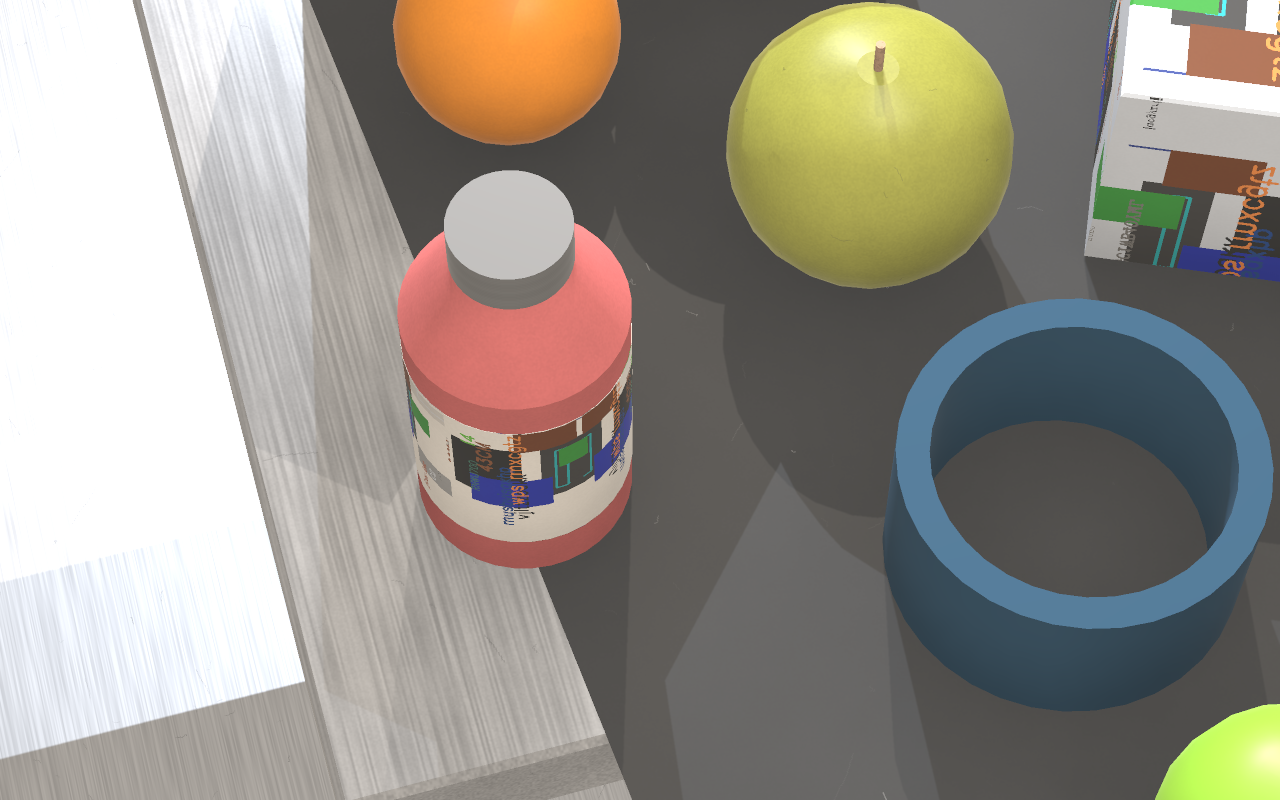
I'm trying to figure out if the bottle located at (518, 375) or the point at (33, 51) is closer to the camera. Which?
the bottle located at (518, 375)

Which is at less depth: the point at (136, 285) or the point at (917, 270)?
the point at (917, 270)

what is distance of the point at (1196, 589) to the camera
roughly 749 millimeters

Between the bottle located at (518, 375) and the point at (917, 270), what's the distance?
roughly 135 millimeters

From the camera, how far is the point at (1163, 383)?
roughly 793 millimeters

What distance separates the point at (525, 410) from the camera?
roughly 734 millimeters

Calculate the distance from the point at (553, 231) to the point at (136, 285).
roughly 1054 millimeters

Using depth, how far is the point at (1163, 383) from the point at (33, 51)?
roughly 1150 millimeters

